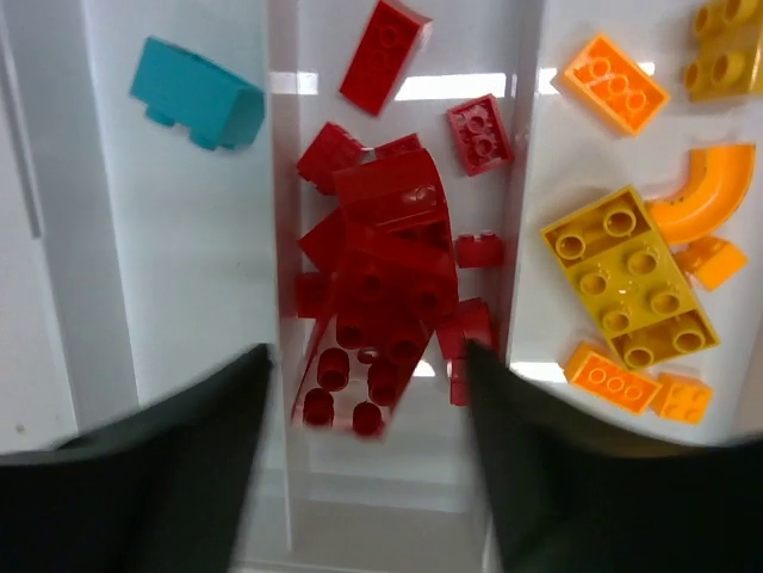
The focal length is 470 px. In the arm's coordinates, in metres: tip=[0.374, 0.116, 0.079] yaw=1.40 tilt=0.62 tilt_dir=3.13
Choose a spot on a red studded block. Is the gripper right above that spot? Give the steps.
Red studded block: pixel (475, 119)
Spot straight below the gripper: (372, 338)
Offset right in the image ≈ 0.033 m
Offset up in the image ≈ 0.072 m
Image right, in the arm's axes = (cos(yaw), sin(yaw)) = (cos(1.40), sin(1.40)) = (0.170, 0.985)
Image up, in the arm's axes = (-sin(yaw), cos(yaw)) = (-0.985, 0.170)
Move = offset right · image right + offset up · image up = 0.033 · (0.170, 0.985) + 0.072 · (-0.985, 0.170) = (-0.065, 0.045) m
Target = tip + move = (0.374, 0.116) + (-0.065, 0.045) = (0.309, 0.161) m
Distance to move = √((-0.065)² + 0.045²) = 0.079 m
Lined up (within 0.02 m)? 0.079 ≥ 0.02, so no
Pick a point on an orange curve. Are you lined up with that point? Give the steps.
Orange curve: pixel (713, 191)
Spot straight below the gripper: (372, 338)
Offset right in the image ≈ 0.116 m
Offset up in the image ≈ 0.047 m
Image right, in the arm's axes = (cos(yaw), sin(yaw)) = (cos(1.40), sin(1.40)) = (0.170, 0.985)
Image up, in the arm's axes = (-sin(yaw), cos(yaw)) = (-0.985, 0.170)
Move = offset right · image right + offset up · image up = 0.116 · (0.170, 0.985) + 0.047 · (-0.985, 0.170) = (-0.027, 0.122) m
Target = tip + move = (0.374, 0.116) + (-0.027, 0.122) = (0.347, 0.238) m
Distance to move = √((-0.027)² + 0.122²) = 0.125 m
Lined up (within 0.02 m)? 0.125 ≥ 0.02, so no
